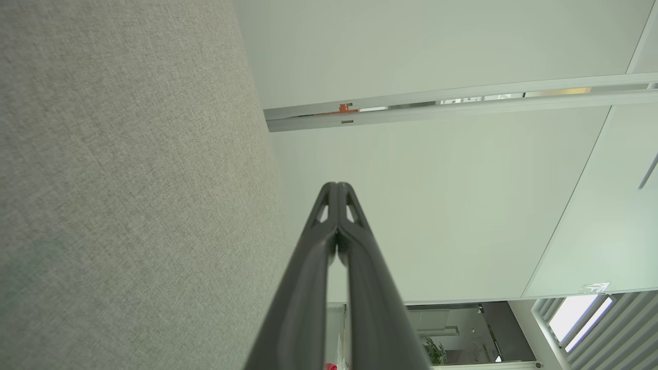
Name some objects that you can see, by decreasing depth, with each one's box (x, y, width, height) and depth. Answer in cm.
white cabinet: [271, 107, 337, 196]; 88.6 cm
white cabinet: [235, 0, 419, 109]; 63.4 cm
grey fabric partition: [0, 0, 294, 370]; 16.3 cm

